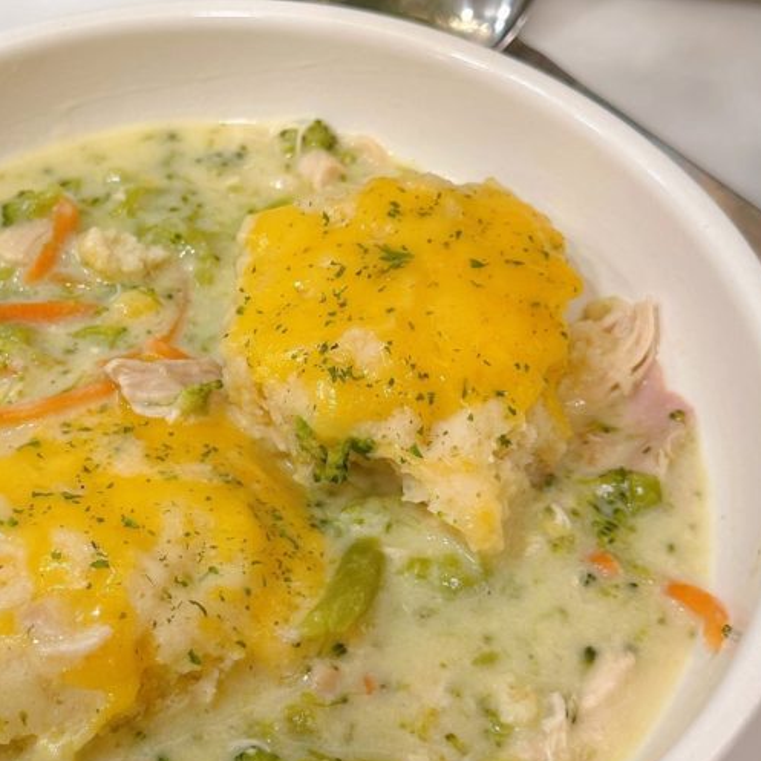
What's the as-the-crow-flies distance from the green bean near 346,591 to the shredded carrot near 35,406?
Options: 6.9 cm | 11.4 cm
6.9 cm
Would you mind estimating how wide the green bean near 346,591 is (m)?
0.008 m
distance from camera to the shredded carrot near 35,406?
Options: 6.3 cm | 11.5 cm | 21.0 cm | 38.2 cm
38.2 cm
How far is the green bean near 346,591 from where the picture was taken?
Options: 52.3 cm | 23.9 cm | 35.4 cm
35.4 cm
